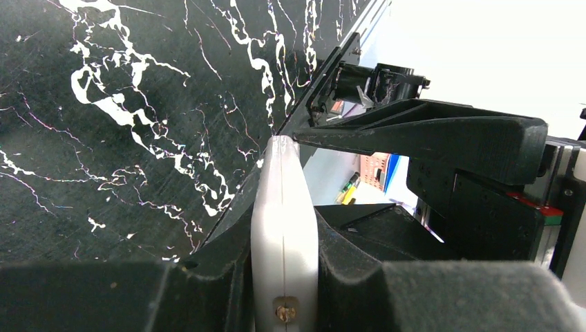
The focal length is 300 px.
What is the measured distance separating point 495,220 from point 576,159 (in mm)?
36

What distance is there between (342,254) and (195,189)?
0.24m

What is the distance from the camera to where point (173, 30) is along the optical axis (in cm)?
22.2

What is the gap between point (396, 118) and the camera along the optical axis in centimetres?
16.6

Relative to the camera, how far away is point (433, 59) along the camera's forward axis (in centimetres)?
71.4

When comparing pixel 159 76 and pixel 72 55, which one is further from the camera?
pixel 159 76

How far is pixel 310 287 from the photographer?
74 millimetres

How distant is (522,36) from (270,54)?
558 mm

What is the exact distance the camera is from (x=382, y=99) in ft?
1.53

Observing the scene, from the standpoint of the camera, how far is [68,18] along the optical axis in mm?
163

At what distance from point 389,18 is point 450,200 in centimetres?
66.8

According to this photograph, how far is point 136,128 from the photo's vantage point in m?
0.22

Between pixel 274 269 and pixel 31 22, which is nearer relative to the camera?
pixel 274 269

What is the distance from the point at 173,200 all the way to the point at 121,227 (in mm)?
50

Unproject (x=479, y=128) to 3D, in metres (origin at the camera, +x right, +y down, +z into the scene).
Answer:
(0.073, -0.015, 0.113)

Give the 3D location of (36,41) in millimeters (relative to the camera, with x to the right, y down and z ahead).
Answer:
(-131, -66, 154)

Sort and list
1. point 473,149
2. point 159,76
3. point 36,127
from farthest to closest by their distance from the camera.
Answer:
point 159,76, point 36,127, point 473,149

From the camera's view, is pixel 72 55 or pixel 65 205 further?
pixel 65 205

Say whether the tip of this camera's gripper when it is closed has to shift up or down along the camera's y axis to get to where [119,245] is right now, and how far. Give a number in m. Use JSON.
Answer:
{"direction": "down", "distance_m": 0.044}

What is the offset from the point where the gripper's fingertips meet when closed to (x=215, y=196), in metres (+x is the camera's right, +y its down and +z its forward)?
(-0.077, 0.013, 0.180)

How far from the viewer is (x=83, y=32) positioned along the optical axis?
172 millimetres

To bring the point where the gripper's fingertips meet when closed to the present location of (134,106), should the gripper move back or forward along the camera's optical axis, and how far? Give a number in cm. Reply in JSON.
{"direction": "forward", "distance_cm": 6.4}

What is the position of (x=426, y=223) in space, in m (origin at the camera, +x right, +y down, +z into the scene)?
(0.089, 0.035, 0.191)

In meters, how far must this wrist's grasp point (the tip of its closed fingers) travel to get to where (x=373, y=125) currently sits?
0.07

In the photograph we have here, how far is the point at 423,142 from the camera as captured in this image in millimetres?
134

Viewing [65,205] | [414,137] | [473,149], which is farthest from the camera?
[65,205]

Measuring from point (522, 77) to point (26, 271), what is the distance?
2.765 feet
